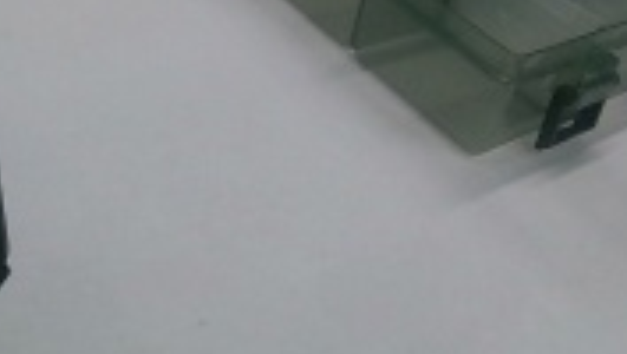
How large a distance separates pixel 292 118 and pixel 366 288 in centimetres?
6.8

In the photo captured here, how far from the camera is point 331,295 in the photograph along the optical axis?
0.651 ft

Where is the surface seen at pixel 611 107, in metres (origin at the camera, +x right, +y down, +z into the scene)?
(0.112, -0.026, 0.290)

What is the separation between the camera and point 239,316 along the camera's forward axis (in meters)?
0.188

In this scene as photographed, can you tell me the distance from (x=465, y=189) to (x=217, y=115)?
0.080 meters

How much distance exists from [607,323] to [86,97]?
163mm

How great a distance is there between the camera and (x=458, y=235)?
0.733 ft

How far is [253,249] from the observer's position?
0.670 ft

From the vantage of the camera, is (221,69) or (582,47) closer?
(582,47)

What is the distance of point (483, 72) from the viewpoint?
22.9cm

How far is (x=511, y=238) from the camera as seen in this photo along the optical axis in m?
0.227

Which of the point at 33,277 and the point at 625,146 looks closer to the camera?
the point at 33,277

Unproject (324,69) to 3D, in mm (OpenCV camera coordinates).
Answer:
(4, -39, 272)

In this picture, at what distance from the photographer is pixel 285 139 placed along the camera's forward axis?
0.786ft

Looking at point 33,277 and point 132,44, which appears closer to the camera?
point 33,277

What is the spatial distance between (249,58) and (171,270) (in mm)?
100

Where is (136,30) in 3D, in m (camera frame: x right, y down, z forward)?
(-0.062, -0.052, 0.267)

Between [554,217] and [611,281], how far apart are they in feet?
0.082

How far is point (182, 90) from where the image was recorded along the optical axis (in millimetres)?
247

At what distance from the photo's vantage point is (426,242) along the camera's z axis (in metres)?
0.218

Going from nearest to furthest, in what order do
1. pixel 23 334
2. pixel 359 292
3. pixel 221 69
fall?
pixel 23 334 → pixel 359 292 → pixel 221 69

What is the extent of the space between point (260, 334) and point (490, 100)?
104 mm

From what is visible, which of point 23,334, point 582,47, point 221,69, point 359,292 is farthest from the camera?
point 221,69
